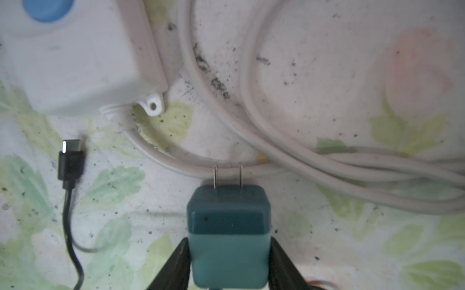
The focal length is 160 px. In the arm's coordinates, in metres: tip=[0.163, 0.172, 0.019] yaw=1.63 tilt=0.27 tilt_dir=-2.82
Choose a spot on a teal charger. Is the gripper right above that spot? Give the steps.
Teal charger: pixel (228, 210)
Where the gripper would land: (226, 246)
Error right in the image ≈ 0.003 m
Error up in the image ≈ 0.029 m
Image right, in the arm's axes = (cos(yaw), sin(yaw)) = (cos(1.63), sin(1.63)) = (-0.059, 0.998)
Image up, in the arm's axes = (-sin(yaw), cos(yaw)) = (-0.998, -0.059)
Move = error right × image right + error up × image up = 0.003 × (-0.059, 0.998) + 0.029 × (-0.998, -0.059) = (-0.029, 0.001) m
Goal = tip + move = (0.163, 0.172) + (-0.029, 0.001) = (0.134, 0.173) m
Length of the move = √((-0.029)² + 0.001²) = 0.029 m
Lined up (within 0.02 m)? 0.029 ≥ 0.02, so no
